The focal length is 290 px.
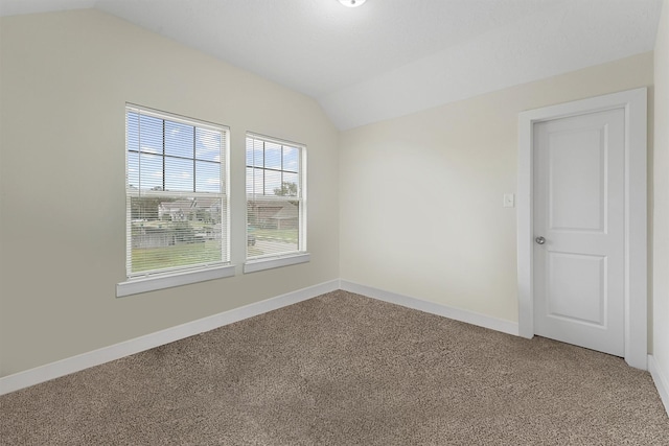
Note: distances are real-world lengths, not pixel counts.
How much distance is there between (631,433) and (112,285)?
3428 mm

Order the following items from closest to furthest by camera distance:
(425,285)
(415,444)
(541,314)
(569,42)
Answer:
1. (415,444)
2. (569,42)
3. (541,314)
4. (425,285)

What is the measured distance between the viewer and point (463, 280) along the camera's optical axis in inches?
123

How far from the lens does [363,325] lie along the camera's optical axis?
303 centimetres

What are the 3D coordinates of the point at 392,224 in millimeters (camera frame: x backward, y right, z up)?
(-3734, 737, -13)

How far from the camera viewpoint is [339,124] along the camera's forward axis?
13.6ft

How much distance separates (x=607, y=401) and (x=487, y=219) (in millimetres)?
1611

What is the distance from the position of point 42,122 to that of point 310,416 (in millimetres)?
2580

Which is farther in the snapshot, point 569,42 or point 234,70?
point 234,70

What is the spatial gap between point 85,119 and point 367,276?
130 inches

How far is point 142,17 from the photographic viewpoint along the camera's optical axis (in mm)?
2283

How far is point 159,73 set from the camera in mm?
2521

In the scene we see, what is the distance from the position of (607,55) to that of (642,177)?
96 cm

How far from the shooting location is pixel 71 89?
6.89 feet

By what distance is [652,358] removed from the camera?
2.06m

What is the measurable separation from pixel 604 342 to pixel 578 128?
5.76ft

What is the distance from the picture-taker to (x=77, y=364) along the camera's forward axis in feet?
7.02

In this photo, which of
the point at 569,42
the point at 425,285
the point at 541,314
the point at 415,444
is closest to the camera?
the point at 415,444

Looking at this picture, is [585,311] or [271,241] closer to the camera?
[585,311]

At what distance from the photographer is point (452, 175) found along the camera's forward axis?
10.4 ft

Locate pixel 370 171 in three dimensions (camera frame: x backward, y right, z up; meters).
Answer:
(-3.92, 0.48, 0.68)

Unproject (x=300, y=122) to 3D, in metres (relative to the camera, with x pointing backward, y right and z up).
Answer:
(-3.71, -0.43, 1.27)

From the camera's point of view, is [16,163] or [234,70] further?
[234,70]
